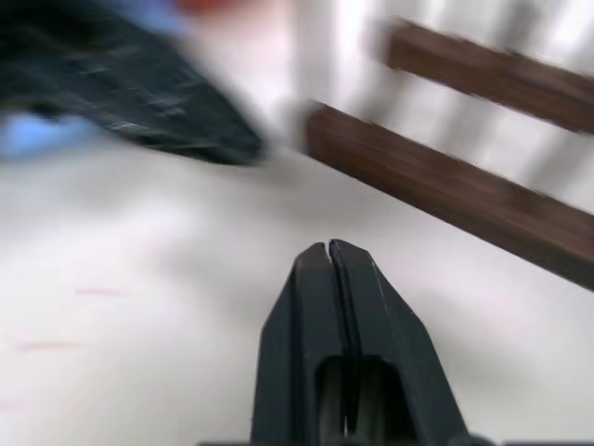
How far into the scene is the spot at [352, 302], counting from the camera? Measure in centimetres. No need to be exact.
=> Looks like 7 cm.
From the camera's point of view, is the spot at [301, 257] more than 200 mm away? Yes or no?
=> no
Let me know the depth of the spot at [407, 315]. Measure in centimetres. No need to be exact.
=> Its depth is about 7 cm.
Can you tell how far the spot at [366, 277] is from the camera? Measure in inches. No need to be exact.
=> The depth is 3 in.
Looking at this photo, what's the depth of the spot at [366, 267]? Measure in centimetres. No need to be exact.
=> That's 8 cm.
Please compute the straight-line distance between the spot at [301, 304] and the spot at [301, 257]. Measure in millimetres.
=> roughly 16 mm
